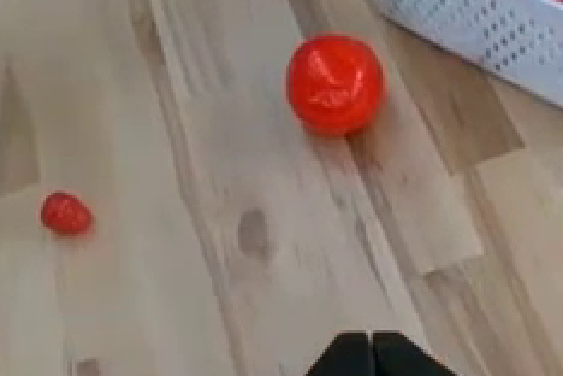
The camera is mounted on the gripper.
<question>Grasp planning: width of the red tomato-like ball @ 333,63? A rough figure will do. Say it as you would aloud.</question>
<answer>Two inches</answer>
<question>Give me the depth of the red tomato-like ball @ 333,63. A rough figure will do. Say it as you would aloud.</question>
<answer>Seventeen inches</answer>
